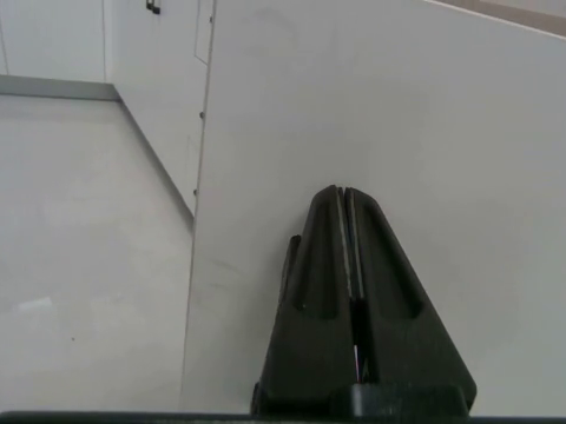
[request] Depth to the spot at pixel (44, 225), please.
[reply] Somewhere near 4.0 feet.
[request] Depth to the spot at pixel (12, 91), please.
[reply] Somewhere near 6.2 feet.
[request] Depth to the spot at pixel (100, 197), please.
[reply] Somewhere near 4.7 feet.
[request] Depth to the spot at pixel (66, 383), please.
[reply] Somewhere near 2.6 feet.
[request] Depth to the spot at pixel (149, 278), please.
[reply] Somewhere near 3.6 feet.
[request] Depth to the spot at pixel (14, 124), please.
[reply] Somewhere near 5.9 feet.
